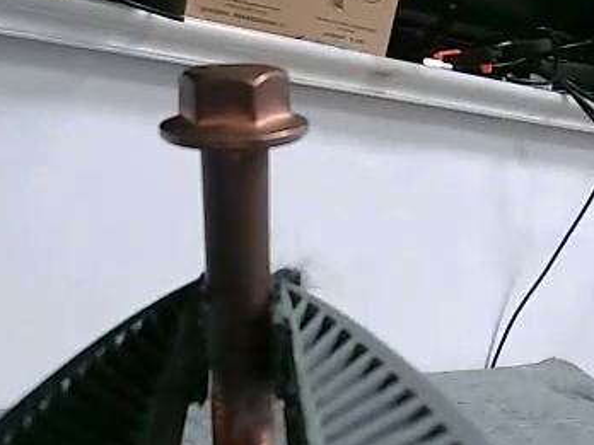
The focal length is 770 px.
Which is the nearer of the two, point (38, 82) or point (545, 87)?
point (38, 82)

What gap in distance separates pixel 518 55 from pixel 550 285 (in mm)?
233

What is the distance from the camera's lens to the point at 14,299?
475mm

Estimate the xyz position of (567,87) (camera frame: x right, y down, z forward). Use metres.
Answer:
(0.232, -0.116, 0.679)

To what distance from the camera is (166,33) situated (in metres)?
0.455

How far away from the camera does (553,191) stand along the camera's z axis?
74.5cm

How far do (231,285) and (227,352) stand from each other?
1.1 cm

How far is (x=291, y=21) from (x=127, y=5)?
0.153 meters

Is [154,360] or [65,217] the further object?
[65,217]

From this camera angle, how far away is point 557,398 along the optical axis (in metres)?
0.707

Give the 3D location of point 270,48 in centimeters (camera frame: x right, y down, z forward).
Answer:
(-1.7, -11.4, 50.0)

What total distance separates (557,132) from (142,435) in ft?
2.261

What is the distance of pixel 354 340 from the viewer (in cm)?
11.7

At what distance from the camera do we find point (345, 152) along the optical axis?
0.596 meters

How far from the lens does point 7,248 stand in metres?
0.465

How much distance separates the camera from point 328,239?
1.996 ft

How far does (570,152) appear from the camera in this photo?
744 millimetres

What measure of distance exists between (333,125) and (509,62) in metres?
0.189

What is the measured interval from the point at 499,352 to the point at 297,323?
0.675 meters

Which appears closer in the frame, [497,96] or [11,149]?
[11,149]

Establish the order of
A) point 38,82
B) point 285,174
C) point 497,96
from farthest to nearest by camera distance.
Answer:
point 497,96 → point 285,174 → point 38,82

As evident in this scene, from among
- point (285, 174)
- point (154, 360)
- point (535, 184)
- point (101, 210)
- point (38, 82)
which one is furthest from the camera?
point (535, 184)

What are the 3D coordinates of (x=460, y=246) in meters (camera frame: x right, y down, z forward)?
(0.143, 0.021, 0.693)
